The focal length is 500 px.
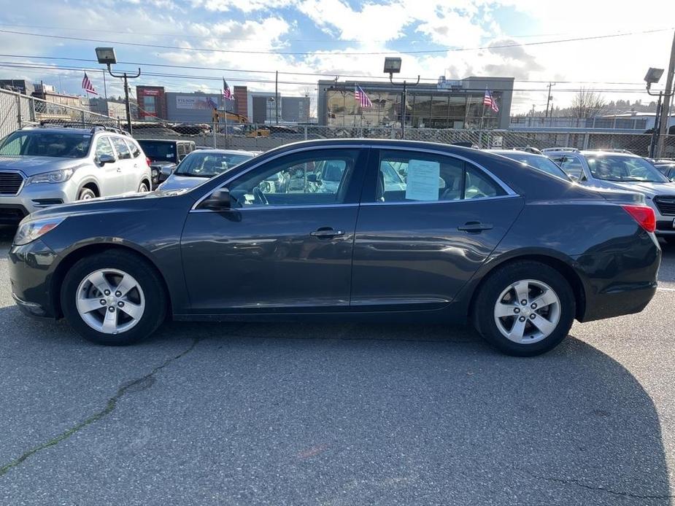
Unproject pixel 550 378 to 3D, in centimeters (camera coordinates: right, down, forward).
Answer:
(159, 93, 374)

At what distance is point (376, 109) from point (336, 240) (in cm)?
4018

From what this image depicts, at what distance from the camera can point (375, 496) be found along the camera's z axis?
2416 mm

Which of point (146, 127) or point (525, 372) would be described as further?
point (146, 127)

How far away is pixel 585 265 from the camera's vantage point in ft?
12.9

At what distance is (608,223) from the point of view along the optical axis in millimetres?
3973

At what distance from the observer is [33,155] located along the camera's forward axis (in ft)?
28.4

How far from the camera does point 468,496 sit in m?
2.44

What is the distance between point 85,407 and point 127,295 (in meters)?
1.07

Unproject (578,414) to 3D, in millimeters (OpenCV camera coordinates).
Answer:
(1545, 1037, 3225)

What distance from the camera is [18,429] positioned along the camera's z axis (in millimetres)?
2863

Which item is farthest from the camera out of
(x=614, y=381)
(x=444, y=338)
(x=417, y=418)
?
(x=444, y=338)

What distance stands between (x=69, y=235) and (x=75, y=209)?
269 mm

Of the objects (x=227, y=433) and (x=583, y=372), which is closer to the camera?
(x=227, y=433)

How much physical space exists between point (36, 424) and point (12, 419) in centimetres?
17

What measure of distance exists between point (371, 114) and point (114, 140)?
34.4 metres

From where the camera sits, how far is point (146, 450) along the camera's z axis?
2715mm

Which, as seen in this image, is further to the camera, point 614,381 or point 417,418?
point 614,381

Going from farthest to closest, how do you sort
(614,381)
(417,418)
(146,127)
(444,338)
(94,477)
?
(146,127)
(444,338)
(614,381)
(417,418)
(94,477)

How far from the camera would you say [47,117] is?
2067cm

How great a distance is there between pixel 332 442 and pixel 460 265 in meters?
1.74

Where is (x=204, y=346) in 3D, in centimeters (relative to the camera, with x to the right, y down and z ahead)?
(-109, 77, 412)

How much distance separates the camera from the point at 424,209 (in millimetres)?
3916
